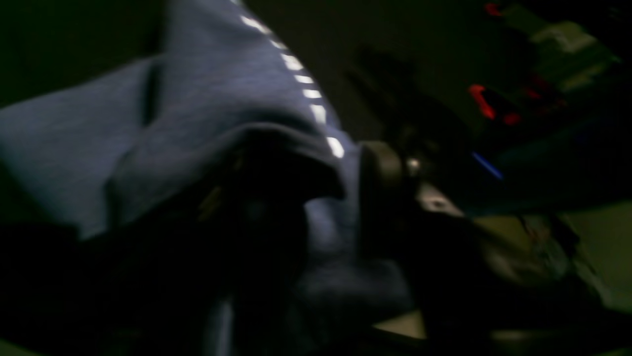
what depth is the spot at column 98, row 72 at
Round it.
0.15 metres

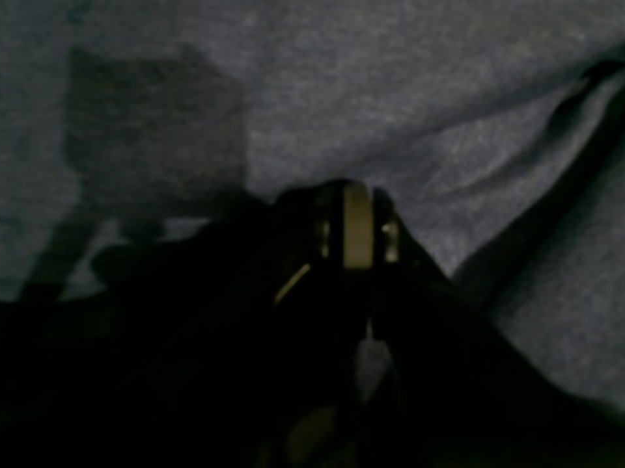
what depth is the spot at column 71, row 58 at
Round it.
0.10 metres

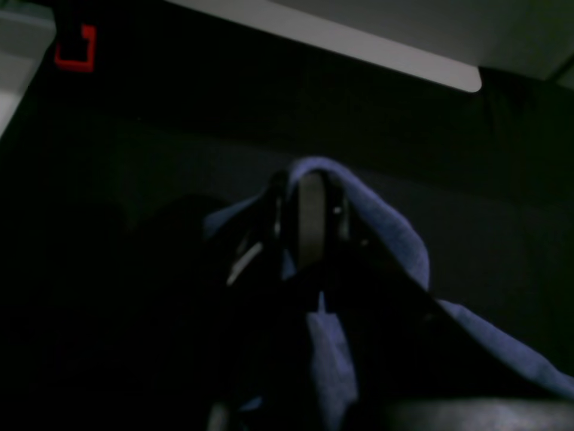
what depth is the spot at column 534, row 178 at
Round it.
0.36 metres

